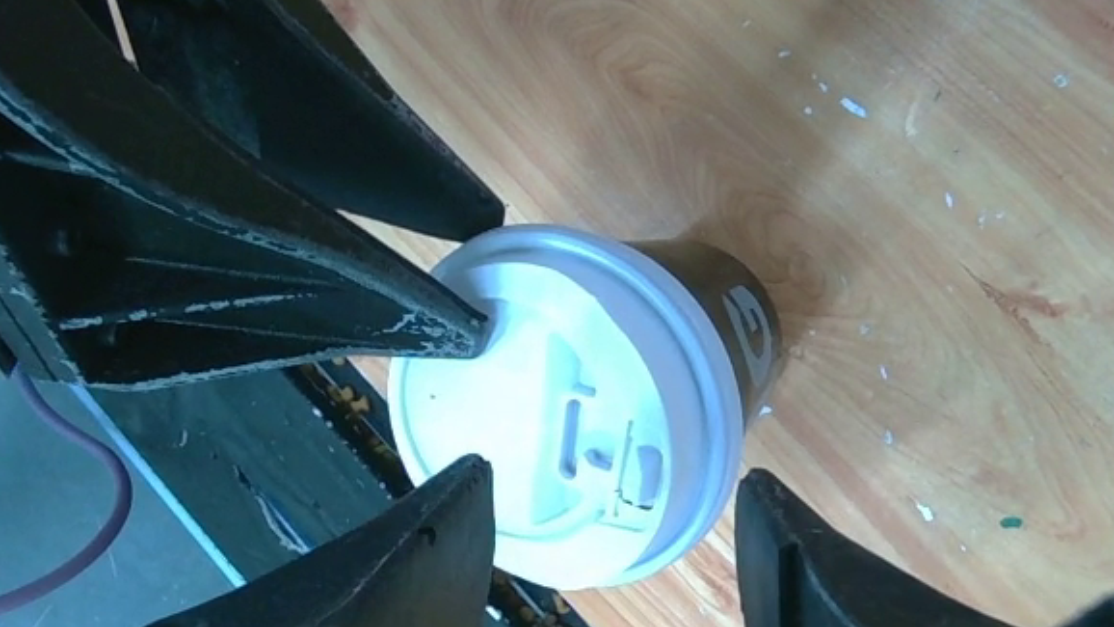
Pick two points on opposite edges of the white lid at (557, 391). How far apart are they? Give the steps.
Real size ≈ 8.6 cm
Opposite edges: (437, 265), (698, 539)
Size in pixels = √((698 - 437)² + (539 - 265)²) = 378 px
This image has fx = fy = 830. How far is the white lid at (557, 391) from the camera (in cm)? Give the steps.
Depth = focal length · real size / size in pixels = 830 · 8.6 / 378 = 18.9 cm
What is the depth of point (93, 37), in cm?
11.4
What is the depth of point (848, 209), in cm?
24.8
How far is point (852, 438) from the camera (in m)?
0.266
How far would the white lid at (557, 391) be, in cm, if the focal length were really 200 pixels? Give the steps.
Depth = focal length · real size / size in pixels = 200 · 8.6 / 378 = 4.6 cm
